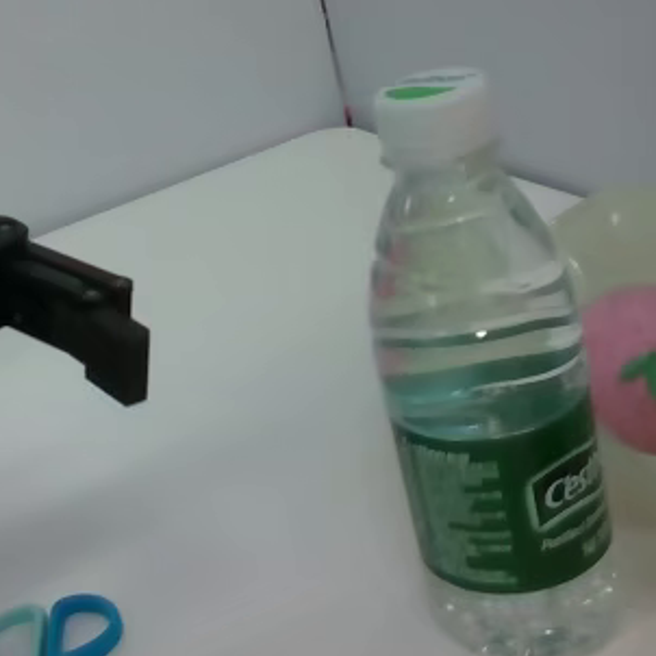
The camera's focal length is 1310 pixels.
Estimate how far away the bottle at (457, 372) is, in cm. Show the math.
Actual span: about 5.6 cm
Edges: (384, 387), (580, 348)
Span in the image = sqrt((580 - 384)^2 + (387 - 348)^2) = 200 px
Distance = focal length * actual span / span in the image = 1310 * 5.6 / 200 = 36.7 cm
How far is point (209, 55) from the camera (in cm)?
90.6
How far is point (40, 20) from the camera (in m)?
0.853
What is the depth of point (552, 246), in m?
0.373
